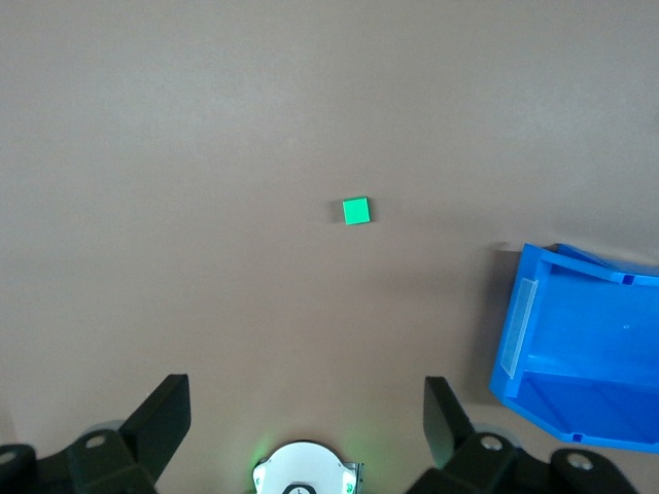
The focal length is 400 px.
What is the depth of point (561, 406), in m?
0.575
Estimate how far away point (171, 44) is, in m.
0.566
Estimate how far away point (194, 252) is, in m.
0.633
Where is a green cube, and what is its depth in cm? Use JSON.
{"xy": [355, 208], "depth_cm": 57.9}
